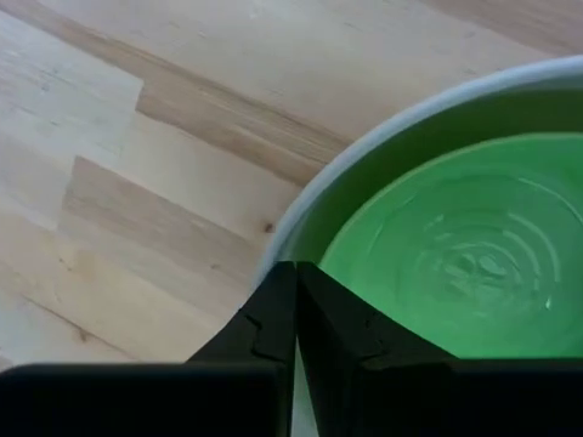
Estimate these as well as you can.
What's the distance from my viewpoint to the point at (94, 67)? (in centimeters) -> 15.9 centimeters
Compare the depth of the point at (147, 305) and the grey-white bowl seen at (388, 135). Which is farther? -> the point at (147, 305)
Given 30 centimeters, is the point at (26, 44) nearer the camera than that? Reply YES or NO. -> YES
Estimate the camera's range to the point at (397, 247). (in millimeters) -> 152 millimeters
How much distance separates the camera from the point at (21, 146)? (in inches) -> 6.8 inches
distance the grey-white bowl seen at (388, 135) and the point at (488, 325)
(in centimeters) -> 8.3 centimeters
